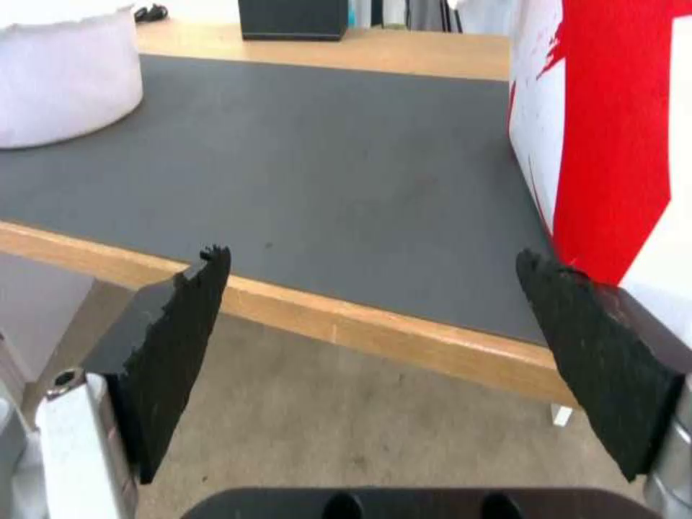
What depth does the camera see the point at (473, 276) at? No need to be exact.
Depth: 27 centimeters.
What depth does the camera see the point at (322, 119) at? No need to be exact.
Depth: 46 centimeters.
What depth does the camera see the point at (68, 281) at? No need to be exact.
Depth: 135 centimeters.
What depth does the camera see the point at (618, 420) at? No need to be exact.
Depth: 9 centimeters.
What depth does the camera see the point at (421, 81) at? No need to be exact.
Depth: 54 centimeters.
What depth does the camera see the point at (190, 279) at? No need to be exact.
Depth: 11 centimeters.
